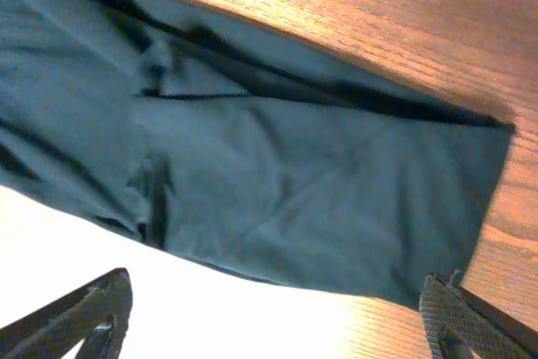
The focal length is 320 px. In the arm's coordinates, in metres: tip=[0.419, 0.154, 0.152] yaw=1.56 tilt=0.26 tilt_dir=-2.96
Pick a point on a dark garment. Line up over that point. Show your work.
Dark garment: pixel (170, 123)
Spot straight below the gripper: (288, 187)
Error right in the image ≈ -0.090 m
Error up in the image ≈ 0.048 m
Image right, in the arm's axes = (cos(yaw), sin(yaw)) = (cos(1.56), sin(1.56)) = (0.011, 1.000)
Image up, in the arm's axes = (-sin(yaw), cos(yaw)) = (-1.000, 0.011)
Move = error right × image right + error up × image up = -0.090 × (0.011, 1.000) + 0.048 × (-1.000, 0.011) = (-0.049, -0.089) m
Target = tip + move = (0.419, 0.154) + (-0.049, -0.089) = (0.370, 0.065) m
Distance to move = √((-0.049)² + (-0.089)²) = 0.102 m
Lined up already (within 0.02 m)? 0.102 ≥ 0.02, so no
